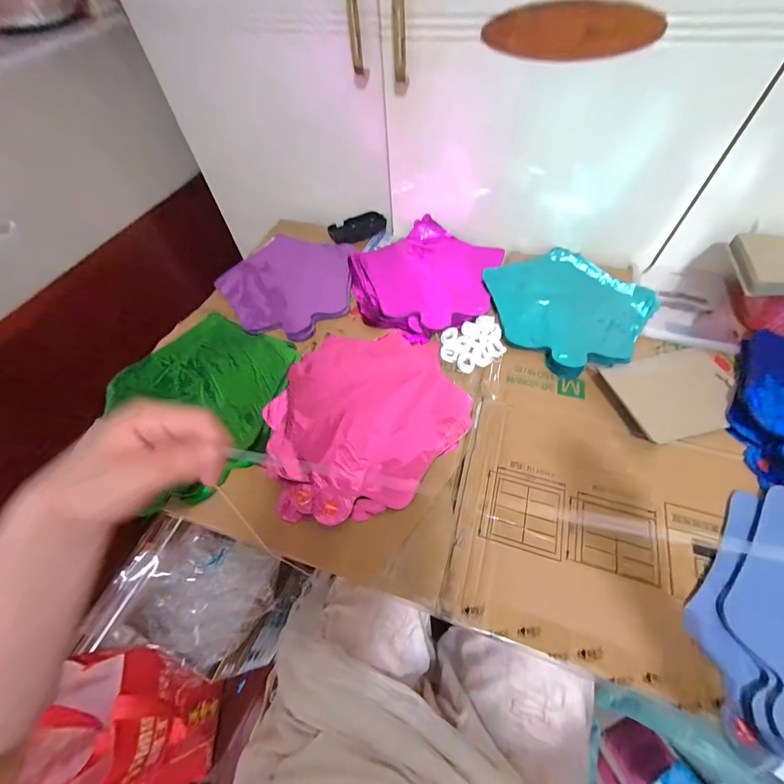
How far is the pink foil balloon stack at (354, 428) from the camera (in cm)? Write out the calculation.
Opposite edges: (262, 418), (471, 418)
Actual size ≈ 26.2 cm
Size in pixels = 471 - 262 = 209 px
Focal length ≈ 350 px
Distance = focal length × actual size / size in pixels = 350 × 26.2 / 209 = 43.9 cm
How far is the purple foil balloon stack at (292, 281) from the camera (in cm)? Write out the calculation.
Opposite edges: (215, 286), (350, 286)
Actual size ≈ 22.5 cm
Size in pixels = 350 - 215 = 135 px
Distance = focal length × actual size / size in pixels = 350 × 22.5 / 135 = 58.3 cm
